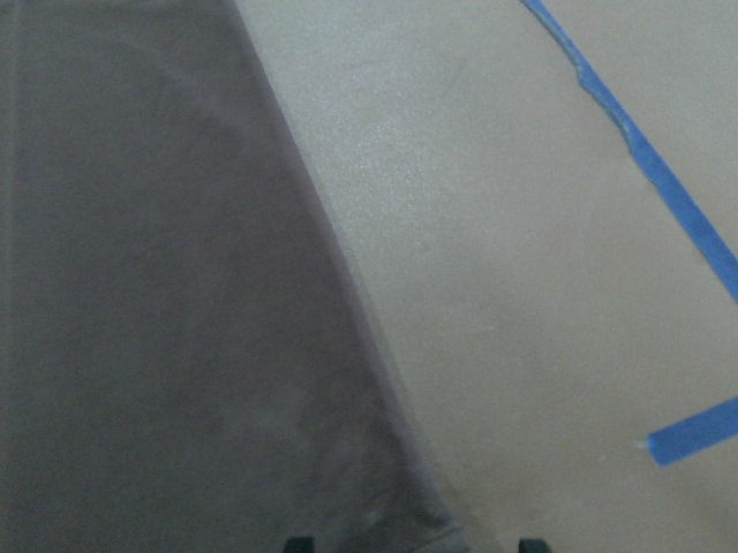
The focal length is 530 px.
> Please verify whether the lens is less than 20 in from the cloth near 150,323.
yes
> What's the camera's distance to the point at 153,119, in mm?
244 mm
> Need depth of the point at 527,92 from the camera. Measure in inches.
9.2 in
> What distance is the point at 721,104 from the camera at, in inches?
8.8 in
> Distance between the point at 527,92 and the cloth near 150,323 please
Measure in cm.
18.4 cm
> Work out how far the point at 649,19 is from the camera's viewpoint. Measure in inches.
9.7 in
